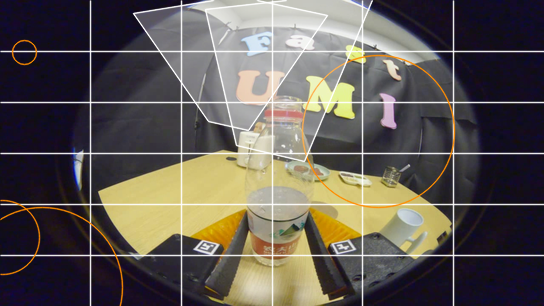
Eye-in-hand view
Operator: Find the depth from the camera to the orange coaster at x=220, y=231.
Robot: 0.096 meters
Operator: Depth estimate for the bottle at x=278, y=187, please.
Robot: 0.099 meters
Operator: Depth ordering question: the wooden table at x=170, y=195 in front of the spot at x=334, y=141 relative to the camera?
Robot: Yes
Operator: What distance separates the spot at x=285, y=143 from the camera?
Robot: 0.099 meters
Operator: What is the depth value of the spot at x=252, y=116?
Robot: 0.796 meters
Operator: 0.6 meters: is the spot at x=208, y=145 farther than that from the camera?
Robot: Yes
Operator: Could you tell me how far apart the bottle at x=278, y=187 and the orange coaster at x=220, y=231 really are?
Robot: 0.068 meters
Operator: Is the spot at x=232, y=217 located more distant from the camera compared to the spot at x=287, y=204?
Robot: Yes
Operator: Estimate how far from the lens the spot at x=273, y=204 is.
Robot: 0.101 meters
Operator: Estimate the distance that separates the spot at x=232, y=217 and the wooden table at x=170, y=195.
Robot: 0.286 meters
